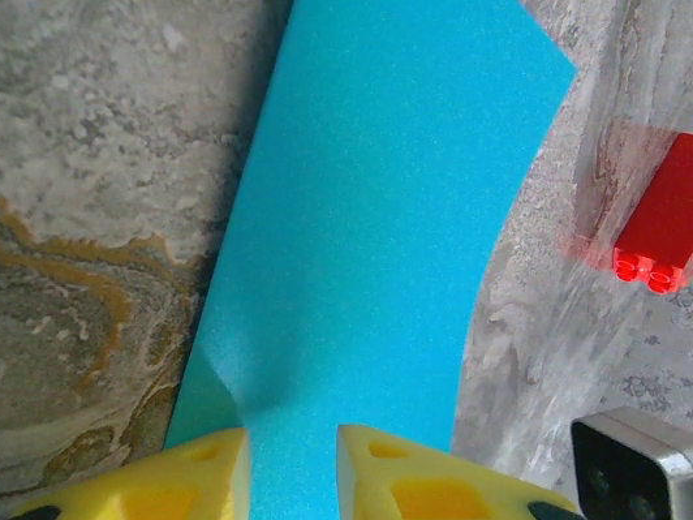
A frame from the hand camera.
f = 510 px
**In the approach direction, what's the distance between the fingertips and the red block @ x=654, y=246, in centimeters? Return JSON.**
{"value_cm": 17.1}

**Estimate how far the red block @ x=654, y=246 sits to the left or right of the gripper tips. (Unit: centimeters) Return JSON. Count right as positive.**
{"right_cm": 18.8}

